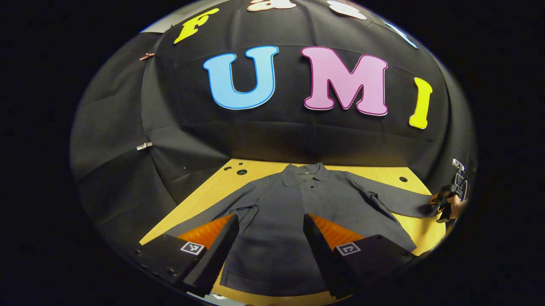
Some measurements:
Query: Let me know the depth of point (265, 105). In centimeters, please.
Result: ~50.7 cm
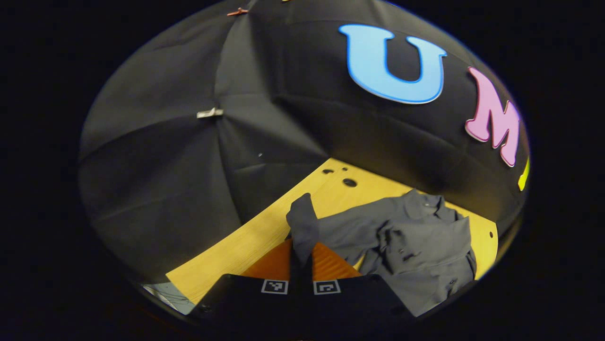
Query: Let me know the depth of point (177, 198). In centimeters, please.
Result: ~44.3 cm
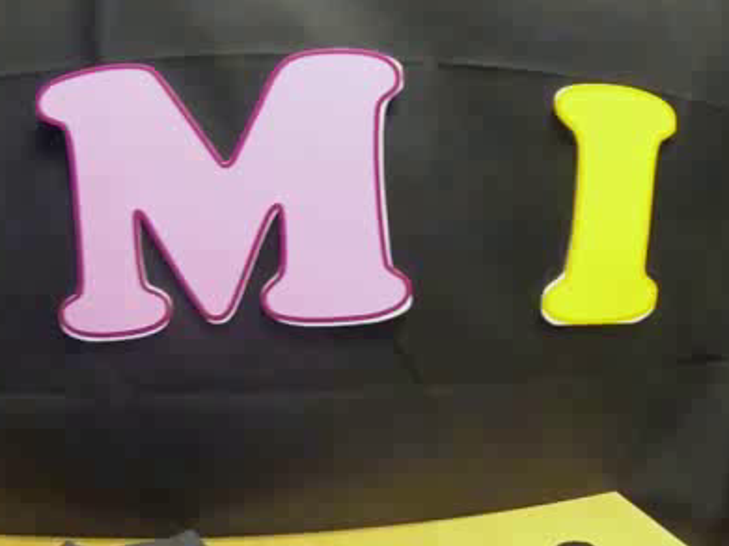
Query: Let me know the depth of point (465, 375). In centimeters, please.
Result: ~74.3 cm
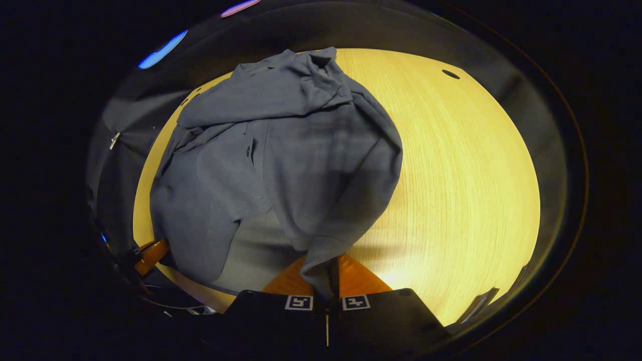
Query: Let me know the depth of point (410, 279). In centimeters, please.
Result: ~11.8 cm
